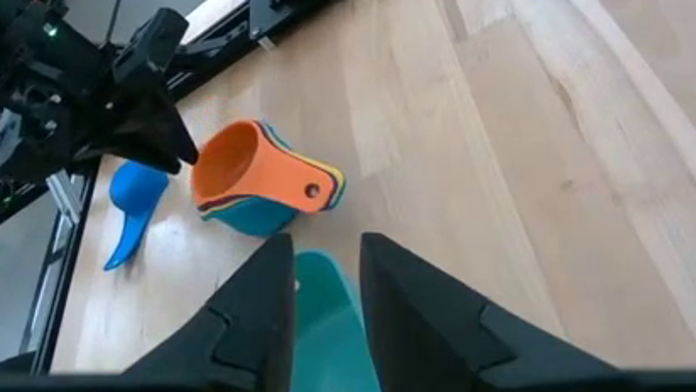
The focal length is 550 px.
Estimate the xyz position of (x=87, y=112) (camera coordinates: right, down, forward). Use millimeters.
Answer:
(-171, -54, 334)

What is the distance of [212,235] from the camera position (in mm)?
478

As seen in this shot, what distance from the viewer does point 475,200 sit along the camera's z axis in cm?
34.7

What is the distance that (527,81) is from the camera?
369mm

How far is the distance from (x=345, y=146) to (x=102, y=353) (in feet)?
0.964

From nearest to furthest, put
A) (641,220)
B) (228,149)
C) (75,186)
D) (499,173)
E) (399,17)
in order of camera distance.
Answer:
(641,220), (499,173), (228,149), (399,17), (75,186)

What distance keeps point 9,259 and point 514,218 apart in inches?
115.79

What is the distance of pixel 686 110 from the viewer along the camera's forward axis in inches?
11.98

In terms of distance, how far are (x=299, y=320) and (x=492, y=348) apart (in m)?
0.297

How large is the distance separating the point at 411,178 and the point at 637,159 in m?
0.133

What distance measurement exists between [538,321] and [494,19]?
0.230 meters

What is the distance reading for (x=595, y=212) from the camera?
304mm

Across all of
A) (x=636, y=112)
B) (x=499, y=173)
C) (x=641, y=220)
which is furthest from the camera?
(x=499, y=173)

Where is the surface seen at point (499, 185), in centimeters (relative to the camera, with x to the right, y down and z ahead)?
(8.9, -0.7, 34.4)

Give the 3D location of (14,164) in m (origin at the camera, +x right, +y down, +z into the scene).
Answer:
(-0.197, -0.018, 0.297)

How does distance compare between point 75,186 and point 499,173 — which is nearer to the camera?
point 499,173

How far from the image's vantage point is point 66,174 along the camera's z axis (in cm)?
68.3

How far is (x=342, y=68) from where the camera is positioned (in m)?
0.490

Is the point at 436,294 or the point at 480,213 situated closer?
the point at 436,294

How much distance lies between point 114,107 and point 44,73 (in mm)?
49

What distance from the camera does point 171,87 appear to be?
0.629 meters

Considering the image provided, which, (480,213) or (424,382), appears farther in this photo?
(480,213)

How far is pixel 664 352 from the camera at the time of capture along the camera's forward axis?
0.844 feet
